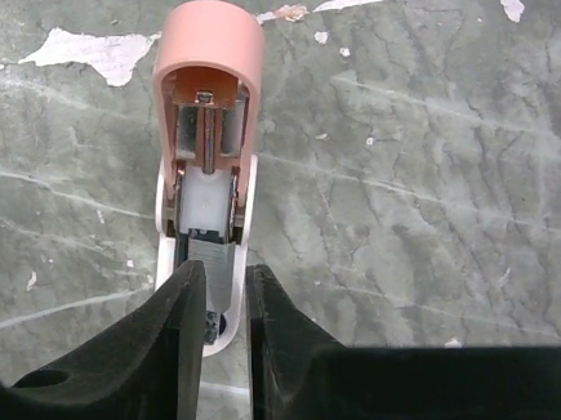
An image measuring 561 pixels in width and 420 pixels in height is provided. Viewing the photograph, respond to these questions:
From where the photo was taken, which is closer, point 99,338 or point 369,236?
point 99,338

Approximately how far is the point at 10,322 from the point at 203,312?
73 mm

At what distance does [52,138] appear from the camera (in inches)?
6.81

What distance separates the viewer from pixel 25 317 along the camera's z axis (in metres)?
0.180

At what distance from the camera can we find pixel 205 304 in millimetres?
159

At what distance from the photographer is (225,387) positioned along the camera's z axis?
18.8 cm

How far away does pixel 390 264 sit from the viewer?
18.6 centimetres

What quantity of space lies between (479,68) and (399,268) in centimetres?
6.8

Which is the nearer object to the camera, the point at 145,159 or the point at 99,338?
the point at 99,338

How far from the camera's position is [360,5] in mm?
174

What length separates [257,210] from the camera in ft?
0.592

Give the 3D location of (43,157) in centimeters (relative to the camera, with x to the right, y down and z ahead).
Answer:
(-7.6, -1.7, 17.3)

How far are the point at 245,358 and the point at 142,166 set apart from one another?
0.072 m

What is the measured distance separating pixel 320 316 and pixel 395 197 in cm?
4.6

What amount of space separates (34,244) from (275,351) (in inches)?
4.82

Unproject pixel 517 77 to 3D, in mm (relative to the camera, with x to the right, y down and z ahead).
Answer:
(75, -42, 181)

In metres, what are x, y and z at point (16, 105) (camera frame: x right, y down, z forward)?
(-0.083, -0.033, 0.171)

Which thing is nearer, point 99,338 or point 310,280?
point 99,338

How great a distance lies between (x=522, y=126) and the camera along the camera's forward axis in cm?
18.3

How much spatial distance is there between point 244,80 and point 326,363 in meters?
0.086

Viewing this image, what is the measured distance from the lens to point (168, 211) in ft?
0.516
